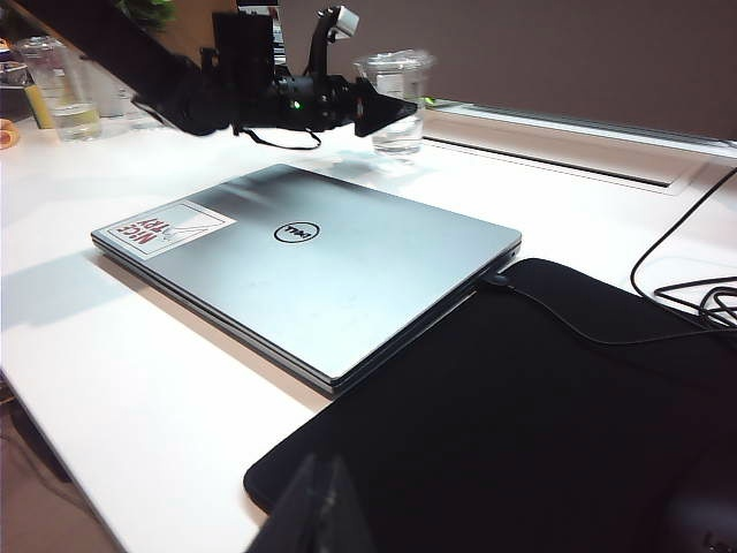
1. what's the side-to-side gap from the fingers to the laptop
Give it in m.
left: 0.035
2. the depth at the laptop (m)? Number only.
0.406
